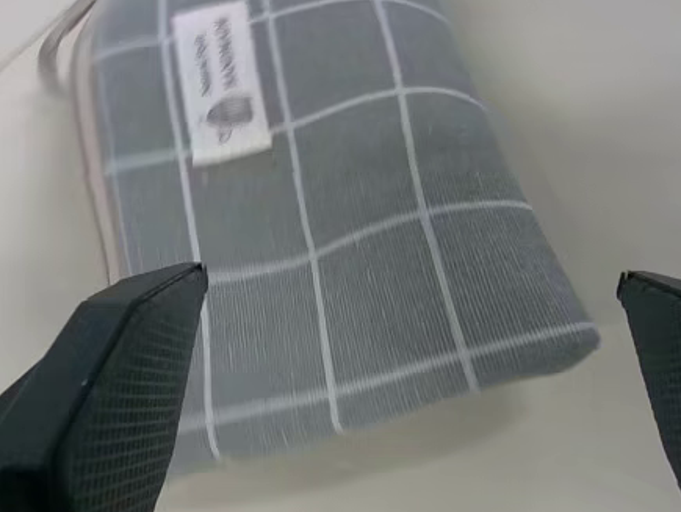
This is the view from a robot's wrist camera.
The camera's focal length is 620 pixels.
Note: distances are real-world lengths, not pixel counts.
1. Any idea how far pixel (396, 412) is from pixel (403, 25)? Reply in plain English.
The actual distance between pixel (396, 412) and pixel (403, 25) is close to 12.2cm.
2. I'm trying to figure out if pixel (396, 412) or pixel (191, 116) is closer to the camera. Which? Reply in plain English.
Out of pixel (396, 412) and pixel (191, 116), closest to the camera is pixel (396, 412).
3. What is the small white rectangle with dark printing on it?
It is a fabric label sewn onto the grey checked cloth item.
4. Report the point-to-point distance between the grey plaid pouch @ (324, 185) and pixel (251, 115). Reply in plain English.
The grey plaid pouch @ (324, 185) and pixel (251, 115) sit about 3.5cm from each other.
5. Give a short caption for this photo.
Checked cloth item between gripper fingers
6. Who's farther from the camera here, pixel (288, 425) or the grey plaid pouch @ (324, 185)? Reply in plain English.
From the camera's viewpoint, the farther of pixel (288, 425) and the grey plaid pouch @ (324, 185) is the grey plaid pouch @ (324, 185).
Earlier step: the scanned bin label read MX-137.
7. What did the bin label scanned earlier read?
MX-137
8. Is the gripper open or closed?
Open
